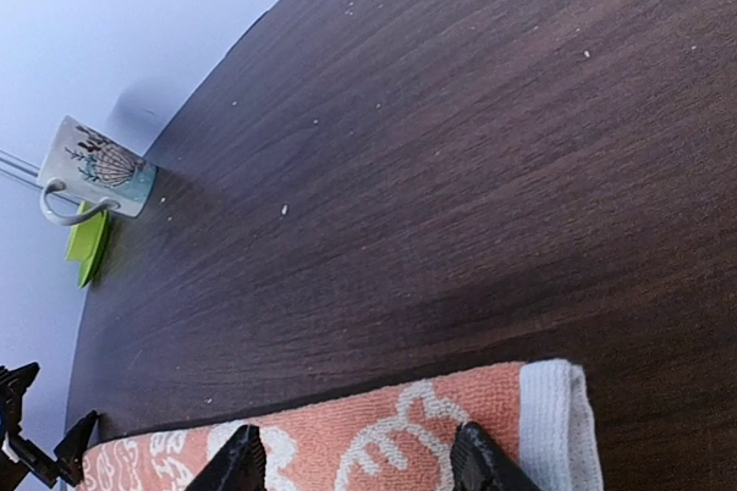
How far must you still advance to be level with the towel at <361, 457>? 0.6in
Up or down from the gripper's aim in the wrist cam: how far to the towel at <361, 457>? 1.1in down
